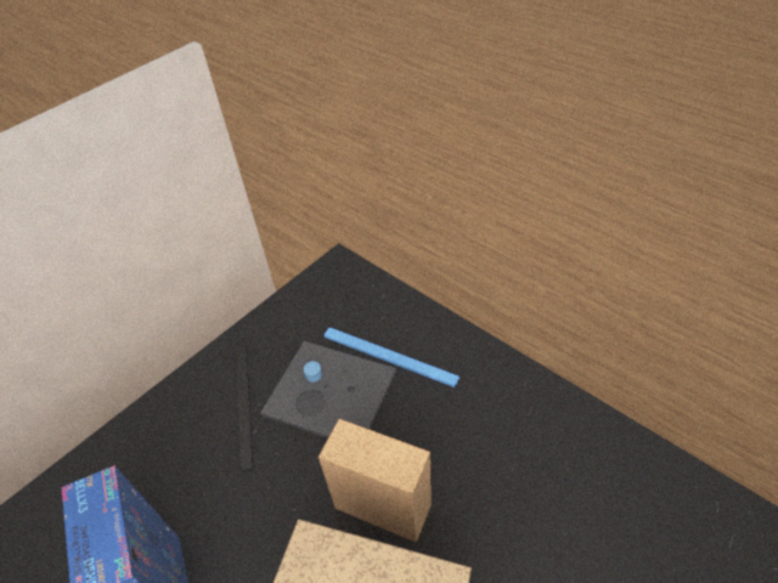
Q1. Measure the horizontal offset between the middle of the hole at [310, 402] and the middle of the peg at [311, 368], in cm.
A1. 4.7

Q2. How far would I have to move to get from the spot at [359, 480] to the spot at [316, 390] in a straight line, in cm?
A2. 23.6

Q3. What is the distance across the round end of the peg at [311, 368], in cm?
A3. 2.4

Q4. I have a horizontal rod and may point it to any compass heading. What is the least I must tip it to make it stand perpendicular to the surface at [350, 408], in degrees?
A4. 90

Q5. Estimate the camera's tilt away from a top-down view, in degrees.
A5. 42

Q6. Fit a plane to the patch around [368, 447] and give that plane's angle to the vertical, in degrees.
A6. 90

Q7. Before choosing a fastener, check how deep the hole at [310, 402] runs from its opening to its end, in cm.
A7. 0.7

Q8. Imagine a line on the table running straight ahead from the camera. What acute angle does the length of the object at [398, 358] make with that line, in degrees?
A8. 59

